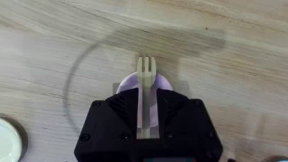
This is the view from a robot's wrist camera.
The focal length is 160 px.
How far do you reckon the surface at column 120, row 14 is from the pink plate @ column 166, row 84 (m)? 0.112
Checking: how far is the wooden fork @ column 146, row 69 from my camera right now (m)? 0.220
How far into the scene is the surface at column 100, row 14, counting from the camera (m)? 0.220
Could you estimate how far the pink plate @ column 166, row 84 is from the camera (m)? 0.225
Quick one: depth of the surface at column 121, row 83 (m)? 0.220
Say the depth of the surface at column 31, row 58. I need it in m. 0.217
